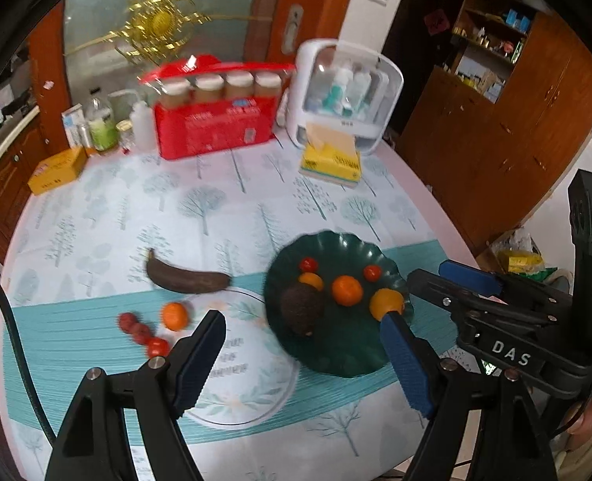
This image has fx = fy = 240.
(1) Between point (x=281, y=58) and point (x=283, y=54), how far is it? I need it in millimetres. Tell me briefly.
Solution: Between point (x=283, y=54) and point (x=281, y=58), the distance is 14 mm.
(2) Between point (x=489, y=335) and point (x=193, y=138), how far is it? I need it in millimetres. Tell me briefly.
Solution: Between point (x=193, y=138) and point (x=489, y=335), the distance is 562 mm.
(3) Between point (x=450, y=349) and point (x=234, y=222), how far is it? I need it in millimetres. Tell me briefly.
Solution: Between point (x=234, y=222) and point (x=450, y=349), the distance is 454 mm.
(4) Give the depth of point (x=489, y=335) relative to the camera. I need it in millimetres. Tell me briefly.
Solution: In camera coordinates, point (x=489, y=335) has a depth of 79 mm.
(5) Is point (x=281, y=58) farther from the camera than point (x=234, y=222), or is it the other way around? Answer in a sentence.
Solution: In this photo, of point (x=281, y=58) and point (x=234, y=222), the more distant one is point (x=281, y=58).
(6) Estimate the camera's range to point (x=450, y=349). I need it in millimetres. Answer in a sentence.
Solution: The distance from the camera to point (x=450, y=349) comes out to 338 mm.
